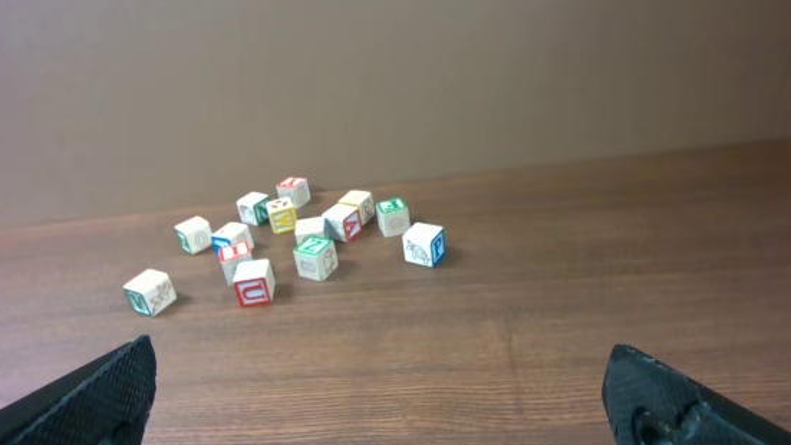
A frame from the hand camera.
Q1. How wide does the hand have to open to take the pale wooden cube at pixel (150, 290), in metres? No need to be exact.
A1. Around 0.04 m, I'd say.

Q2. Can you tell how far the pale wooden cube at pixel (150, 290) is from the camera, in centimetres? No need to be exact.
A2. Somewhere near 43 cm.

